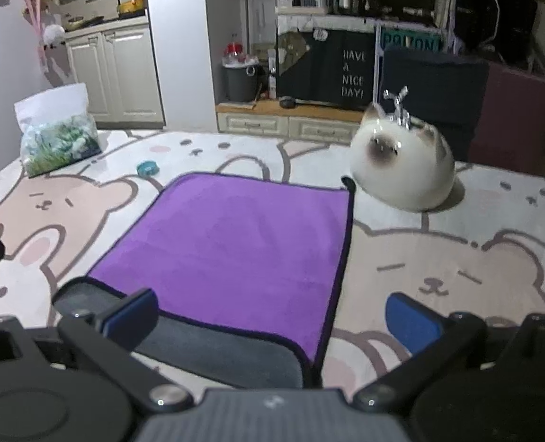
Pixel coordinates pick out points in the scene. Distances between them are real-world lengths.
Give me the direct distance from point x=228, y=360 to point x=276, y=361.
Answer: About 4.3 centimetres apart.
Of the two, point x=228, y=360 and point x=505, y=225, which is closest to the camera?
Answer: I'd say point x=228, y=360.
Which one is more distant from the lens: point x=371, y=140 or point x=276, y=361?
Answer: Point x=371, y=140, I'd say.
